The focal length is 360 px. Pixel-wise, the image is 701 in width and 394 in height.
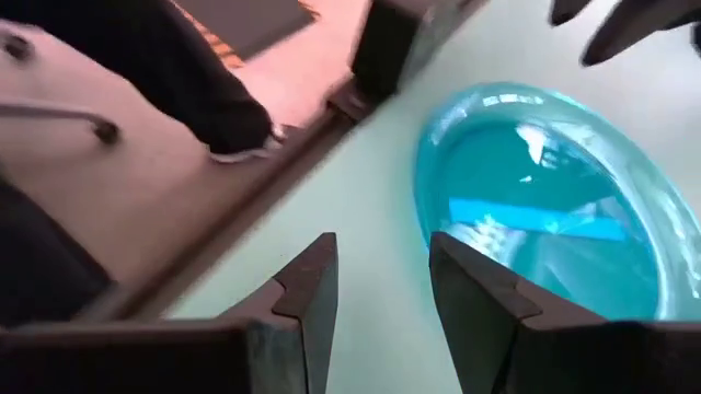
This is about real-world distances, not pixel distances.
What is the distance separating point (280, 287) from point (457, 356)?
48 millimetres

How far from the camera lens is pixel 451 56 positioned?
202 mm

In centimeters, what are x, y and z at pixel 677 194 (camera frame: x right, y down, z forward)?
(16.8, -0.2, 18.2)

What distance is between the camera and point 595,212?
0.171 metres

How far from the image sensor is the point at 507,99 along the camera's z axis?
175 mm

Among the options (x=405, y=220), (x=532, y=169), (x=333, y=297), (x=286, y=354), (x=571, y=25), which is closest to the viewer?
(x=286, y=354)

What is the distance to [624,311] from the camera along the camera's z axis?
0.497ft

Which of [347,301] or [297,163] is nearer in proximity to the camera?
[347,301]

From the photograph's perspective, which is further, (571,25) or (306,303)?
(571,25)

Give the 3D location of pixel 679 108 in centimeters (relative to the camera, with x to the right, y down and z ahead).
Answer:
(21.8, -6.0, 23.5)

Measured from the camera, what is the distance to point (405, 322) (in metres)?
0.129

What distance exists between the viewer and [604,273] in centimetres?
15.8

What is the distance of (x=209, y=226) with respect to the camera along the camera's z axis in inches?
5.15

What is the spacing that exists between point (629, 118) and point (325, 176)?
0.198m

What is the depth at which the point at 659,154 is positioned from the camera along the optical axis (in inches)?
8.18

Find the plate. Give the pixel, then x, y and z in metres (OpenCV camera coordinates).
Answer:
(548, 208), at (0.092, 0.005, 0.166)

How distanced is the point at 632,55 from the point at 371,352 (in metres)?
0.281

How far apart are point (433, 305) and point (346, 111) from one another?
0.303ft
